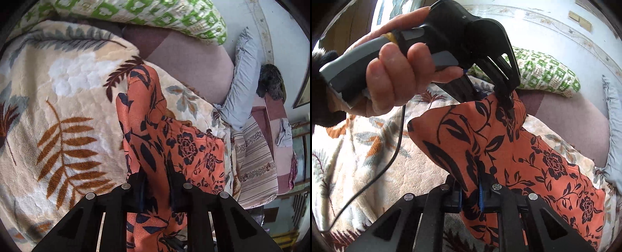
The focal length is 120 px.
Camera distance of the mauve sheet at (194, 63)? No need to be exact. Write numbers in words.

three hundred forty-seven millimetres

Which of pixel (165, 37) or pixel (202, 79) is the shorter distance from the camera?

pixel (165, 37)

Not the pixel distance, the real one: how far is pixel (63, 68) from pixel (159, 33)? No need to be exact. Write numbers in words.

two hundred fifty-four millimetres

